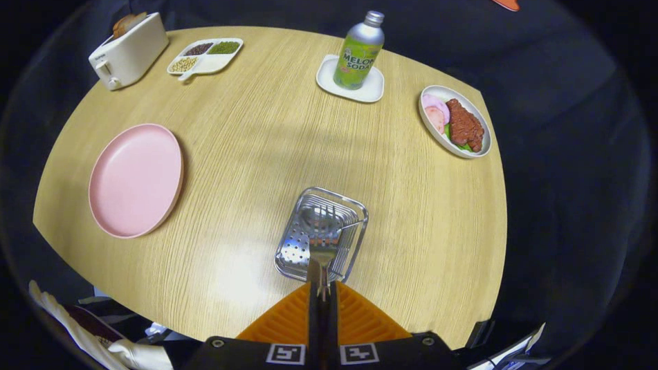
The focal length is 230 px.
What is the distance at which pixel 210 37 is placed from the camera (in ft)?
1.358

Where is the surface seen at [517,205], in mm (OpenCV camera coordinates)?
(626, 68, 553)

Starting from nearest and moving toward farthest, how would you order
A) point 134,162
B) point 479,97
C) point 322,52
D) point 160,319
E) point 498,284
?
point 160,319
point 134,162
point 498,284
point 322,52
point 479,97

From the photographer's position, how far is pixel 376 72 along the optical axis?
44.4 centimetres

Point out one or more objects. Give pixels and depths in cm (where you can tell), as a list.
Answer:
- wire cutlery holder [321,234]
- wooden counter [263,135]: 34.9 cm
- bare pink plate [135,180]: 26.9 cm

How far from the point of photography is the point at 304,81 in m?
0.408

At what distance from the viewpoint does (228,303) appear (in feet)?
0.804

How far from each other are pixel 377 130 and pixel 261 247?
0.294 meters

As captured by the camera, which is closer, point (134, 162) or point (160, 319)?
point (160, 319)

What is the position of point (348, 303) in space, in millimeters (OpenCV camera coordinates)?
(11, 73, 106)

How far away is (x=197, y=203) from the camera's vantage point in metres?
0.287

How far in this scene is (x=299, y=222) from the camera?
0.953ft

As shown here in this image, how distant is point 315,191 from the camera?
12.94 inches

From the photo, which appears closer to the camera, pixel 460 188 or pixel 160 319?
pixel 160 319

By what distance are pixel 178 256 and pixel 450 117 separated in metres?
0.574

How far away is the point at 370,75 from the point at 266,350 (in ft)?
1.714

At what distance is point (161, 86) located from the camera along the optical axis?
34.0cm

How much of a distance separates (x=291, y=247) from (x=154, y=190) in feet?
0.764
